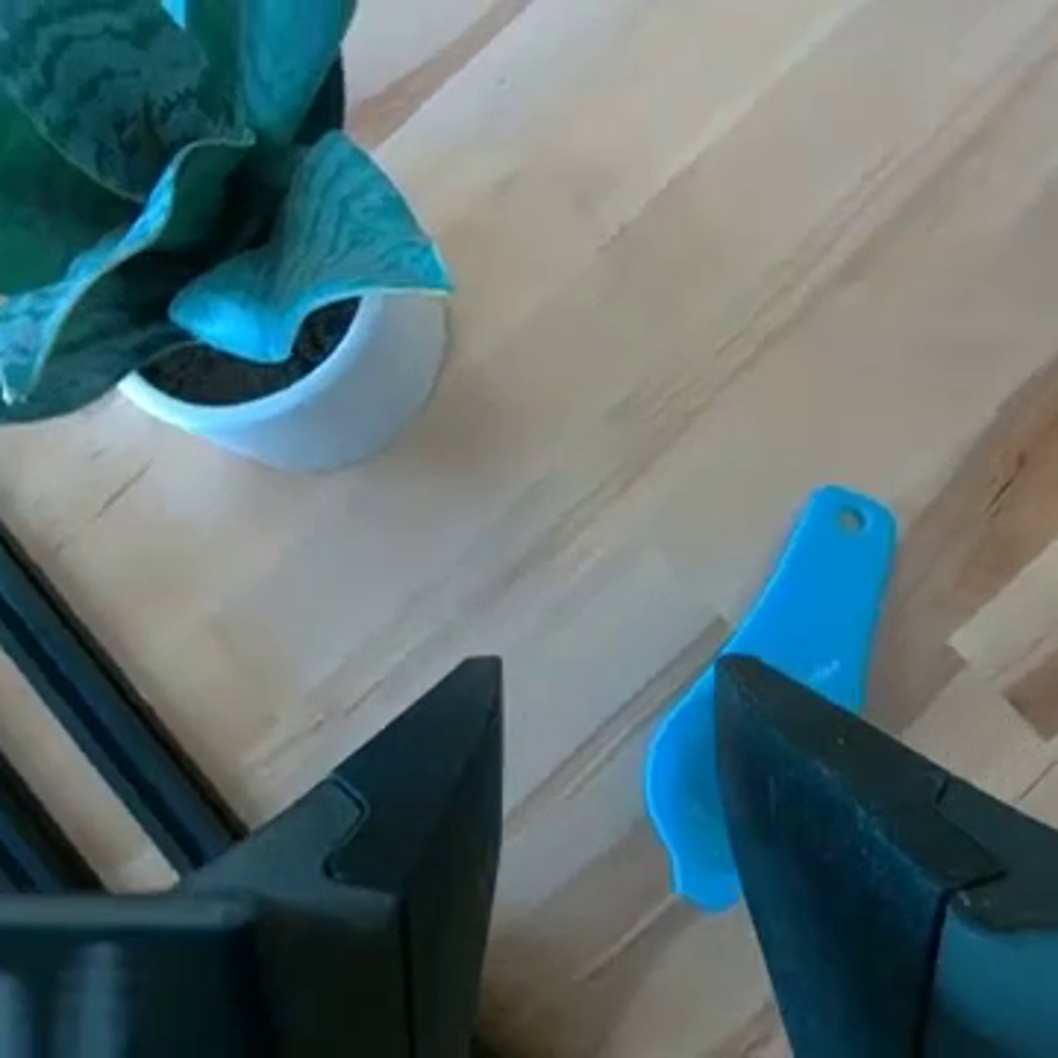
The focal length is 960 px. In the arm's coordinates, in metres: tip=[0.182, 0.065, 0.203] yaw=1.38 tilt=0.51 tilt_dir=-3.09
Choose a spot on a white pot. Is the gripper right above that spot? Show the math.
White pot: at (312, 427)
Where the gripper would land: (653, 687)
Offset right in the picture: about -0.101 m
Offset up in the picture: about 0.080 m
Picture right, in the arm's axes = (cos(yaw), sin(yaw)) = (cos(1.38), sin(1.38)) = (0.190, 0.982)
Picture up, in the arm's axes = (-sin(yaw), cos(yaw)) = (-0.982, 0.190)
Move = offset right * picture right + offset up * picture up = -0.101 * (0.190, 0.982) + 0.080 * (-0.982, 0.190) = (-0.098, -0.084) m
Target = tip + move = (0.182, 0.065) + (-0.098, -0.084) = (0.084, -0.019) m
Length of the move = sqrt((-0.098)^2 + (-0.084)^2) = 0.129 m
Lined up (within 0.02 m)? 0.129 >= 0.02, so no
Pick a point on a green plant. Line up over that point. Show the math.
Green plant: at (86, 174)
Where the gripper would land: (653, 687)
Offset right in the picture: about -0.127 m
Offset up in the picture: about 0.121 m
Picture right, in the arm's axes = (cos(yaw), sin(yaw)) = (cos(1.38), sin(1.38)) = (0.190, 0.982)
Picture up, in the arm's axes = (-sin(yaw), cos(yaw)) = (-0.982, 0.190)
Move = offset right * picture right + offset up * picture up = -0.127 * (0.190, 0.982) + 0.121 * (-0.982, 0.190) = (-0.143, -0.102) m
Target = tip + move = (0.182, 0.065) + (-0.143, -0.102) = (0.039, -0.037) m
Length of the move = sqrt((-0.143)^2 + (-0.102)^2) = 0.176 m
Lined up before the move (within 0.02 m)? 0.176 >= 0.02, so no
